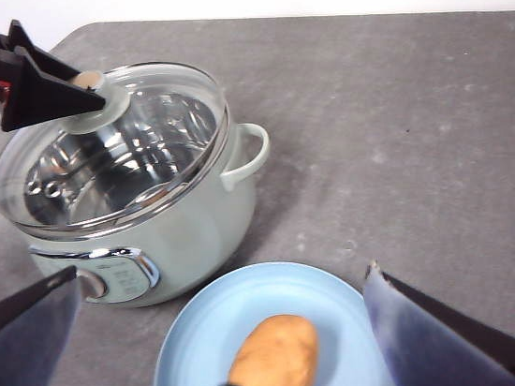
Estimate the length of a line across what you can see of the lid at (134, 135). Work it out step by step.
Actual size ≈ 23.2 cm
Edges: (22, 229), (206, 75)
Size in pixels = sqrt((206 - 22)^2 + (229 - 75)^2) = 240 px
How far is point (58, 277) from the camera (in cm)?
10.0
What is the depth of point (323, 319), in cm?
38.5
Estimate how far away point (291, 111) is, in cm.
60.2
